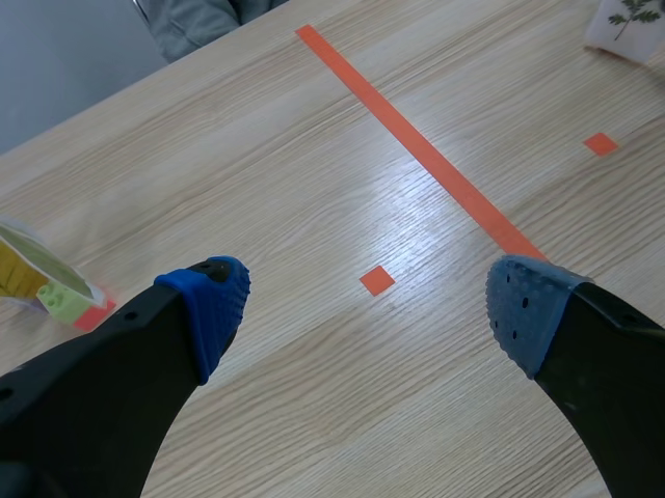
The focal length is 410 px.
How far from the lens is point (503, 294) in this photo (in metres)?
0.114

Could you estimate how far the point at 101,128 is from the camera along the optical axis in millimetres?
468

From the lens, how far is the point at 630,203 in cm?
29.6

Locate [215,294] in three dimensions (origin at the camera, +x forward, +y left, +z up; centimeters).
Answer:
(10.1, 3.0, -0.9)

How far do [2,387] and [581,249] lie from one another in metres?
0.322

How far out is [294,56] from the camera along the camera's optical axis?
451 mm

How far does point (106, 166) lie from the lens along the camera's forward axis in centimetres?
43.6

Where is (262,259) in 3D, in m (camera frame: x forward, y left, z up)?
(0.343, 0.062, -0.002)

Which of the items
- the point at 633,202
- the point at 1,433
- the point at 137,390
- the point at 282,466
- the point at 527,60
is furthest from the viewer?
the point at 527,60

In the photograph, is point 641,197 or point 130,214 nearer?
point 641,197

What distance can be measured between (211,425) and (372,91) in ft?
1.083

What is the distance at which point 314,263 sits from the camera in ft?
1.087

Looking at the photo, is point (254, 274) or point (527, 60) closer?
point (254, 274)

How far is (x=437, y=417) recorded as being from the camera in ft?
0.858

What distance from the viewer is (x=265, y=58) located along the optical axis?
0.460 meters

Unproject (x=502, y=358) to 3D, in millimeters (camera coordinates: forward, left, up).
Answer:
(269, -110, -67)

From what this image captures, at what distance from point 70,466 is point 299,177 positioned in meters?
0.326

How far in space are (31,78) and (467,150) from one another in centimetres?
86.2

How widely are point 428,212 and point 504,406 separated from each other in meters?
0.153

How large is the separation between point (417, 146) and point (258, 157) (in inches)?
5.94

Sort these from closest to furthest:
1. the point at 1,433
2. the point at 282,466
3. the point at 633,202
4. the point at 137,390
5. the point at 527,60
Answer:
the point at 1,433 → the point at 137,390 → the point at 282,466 → the point at 633,202 → the point at 527,60

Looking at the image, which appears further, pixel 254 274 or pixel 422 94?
pixel 422 94

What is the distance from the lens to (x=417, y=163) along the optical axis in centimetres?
35.2
